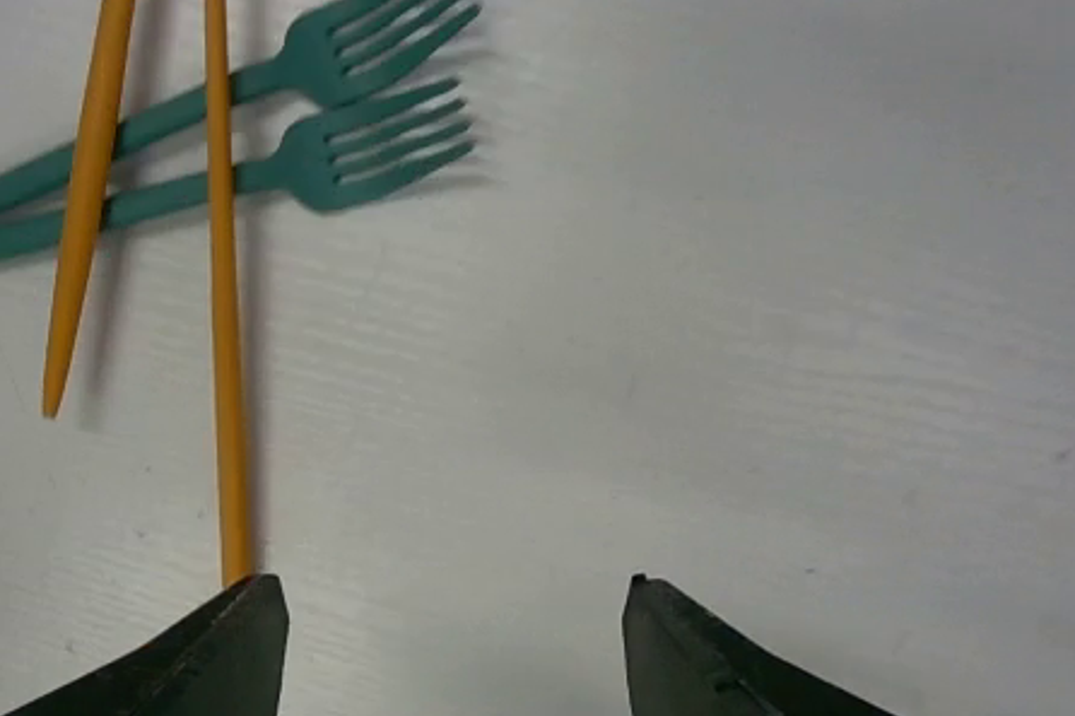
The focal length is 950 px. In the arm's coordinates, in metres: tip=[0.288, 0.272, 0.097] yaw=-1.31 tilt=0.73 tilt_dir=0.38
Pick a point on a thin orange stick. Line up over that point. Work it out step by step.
Thin orange stick: pixel (218, 254)
Spot straight below the gripper: (495, 504)
Gap right in the picture ≈ -0.065 m
Gap up in the picture ≈ 0.062 m
Picture right, in the arm's axes = (cos(yaw), sin(yaw)) = (cos(-1.31), sin(-1.31)) = (0.258, -0.966)
Picture up, in the arm's axes = (-sin(yaw), cos(yaw)) = (0.966, 0.258)
Move = gap right × picture right + gap up × picture up = -0.065 × (0.258, -0.966) + 0.062 × (0.966, 0.258) = (0.043, 0.079) m
New position = tip + move = (0.288, 0.272) + (0.043, 0.079) = (0.331, 0.351) m
Length of the move = √(0.043² + 0.079²) = 0.090 m
Lined up before the move (within 0.02 m)? 0.090 ≥ 0.02, so no
